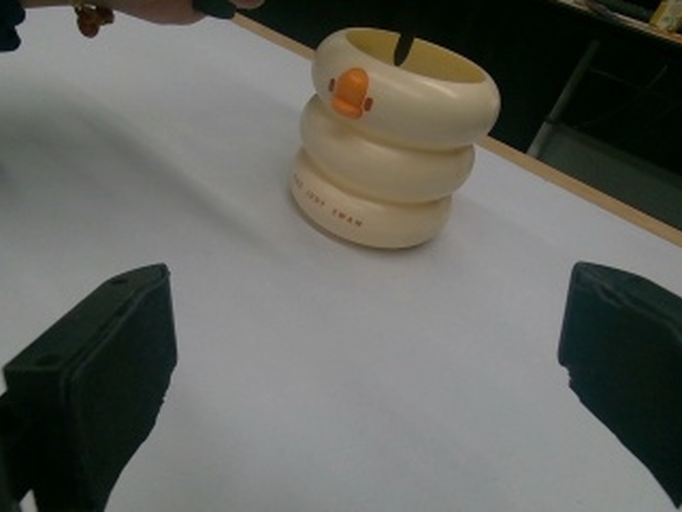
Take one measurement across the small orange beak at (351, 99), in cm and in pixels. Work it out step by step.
Real size ≈ 2.1 cm
Edge pixels: (348, 71), (354, 118)
Apparent size = √((354 - 348)² + (118 - 71)²) = 47 px
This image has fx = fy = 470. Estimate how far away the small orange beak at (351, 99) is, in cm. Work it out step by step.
Depth = focal length × real size / apparent size = 470 × 2.1 / 47 = 21.0 cm
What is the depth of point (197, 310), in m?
0.206
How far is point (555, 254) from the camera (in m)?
0.323
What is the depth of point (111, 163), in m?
0.278
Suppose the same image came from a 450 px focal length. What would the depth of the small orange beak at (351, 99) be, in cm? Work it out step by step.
Depth = focal length × real size / apparent size = 450 × 2.1 / 47 = 20.1 cm
